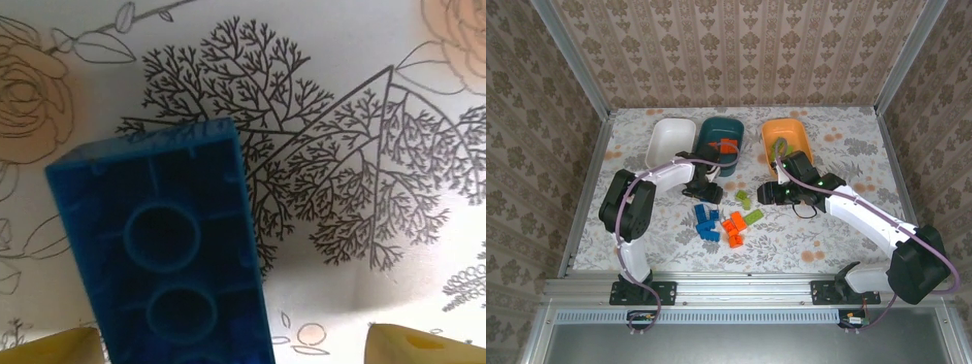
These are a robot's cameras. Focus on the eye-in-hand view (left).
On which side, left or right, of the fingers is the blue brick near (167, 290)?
Left.
